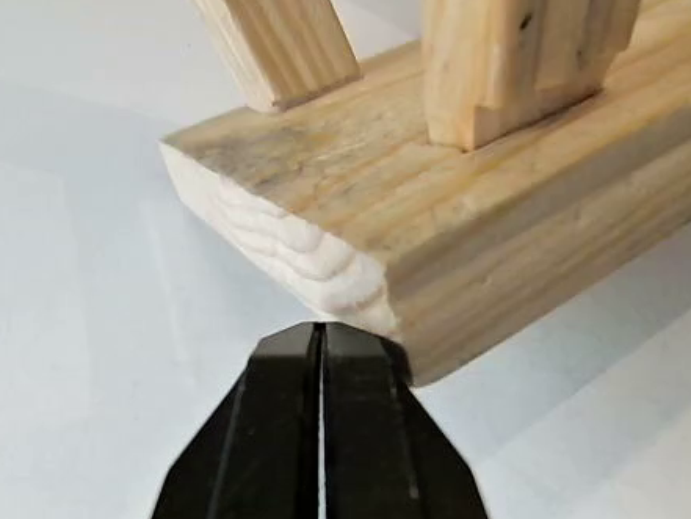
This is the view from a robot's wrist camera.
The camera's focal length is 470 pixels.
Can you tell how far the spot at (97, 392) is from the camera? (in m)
0.132 metres.
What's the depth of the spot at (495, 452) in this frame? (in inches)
Roughly 5.3 inches.
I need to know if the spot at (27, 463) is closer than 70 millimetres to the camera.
no
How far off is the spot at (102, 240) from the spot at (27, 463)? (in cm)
Somewhere around 7.7 centimetres.
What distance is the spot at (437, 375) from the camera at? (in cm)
The camera is 9.5 centimetres from the spot at (437, 375).
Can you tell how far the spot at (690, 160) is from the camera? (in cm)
The spot at (690, 160) sits about 11.2 centimetres away.
